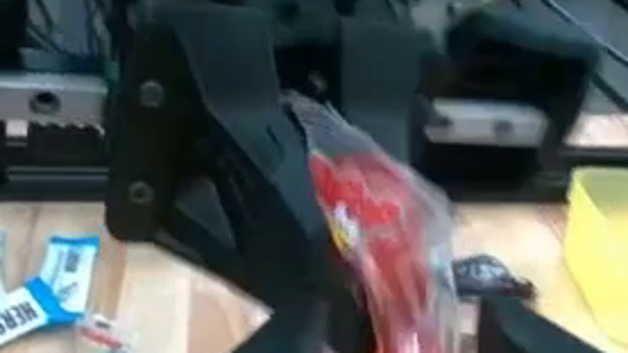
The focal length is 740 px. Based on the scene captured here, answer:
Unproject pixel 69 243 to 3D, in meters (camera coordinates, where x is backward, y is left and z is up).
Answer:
(-0.516, 0.168, -0.047)

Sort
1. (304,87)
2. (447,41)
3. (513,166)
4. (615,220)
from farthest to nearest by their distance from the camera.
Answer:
(615,220), (513,166), (447,41), (304,87)

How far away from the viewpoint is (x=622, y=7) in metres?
3.953

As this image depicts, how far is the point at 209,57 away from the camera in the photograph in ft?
0.491

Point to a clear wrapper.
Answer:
[388,293]

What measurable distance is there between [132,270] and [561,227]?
332mm

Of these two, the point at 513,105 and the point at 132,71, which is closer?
the point at 132,71

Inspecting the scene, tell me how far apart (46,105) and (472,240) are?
1.435 feet

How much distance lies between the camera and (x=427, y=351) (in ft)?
0.367

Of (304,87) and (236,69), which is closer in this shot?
(236,69)

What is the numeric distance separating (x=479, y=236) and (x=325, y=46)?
0.412 m

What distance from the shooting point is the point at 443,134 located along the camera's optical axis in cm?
20.3

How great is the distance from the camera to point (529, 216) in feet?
1.956

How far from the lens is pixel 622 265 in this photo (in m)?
0.441

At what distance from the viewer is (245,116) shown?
148 mm

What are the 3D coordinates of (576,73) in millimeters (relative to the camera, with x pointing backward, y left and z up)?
(-206, -74, 29)

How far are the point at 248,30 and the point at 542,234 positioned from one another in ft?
1.531

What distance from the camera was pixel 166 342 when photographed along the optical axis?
443mm
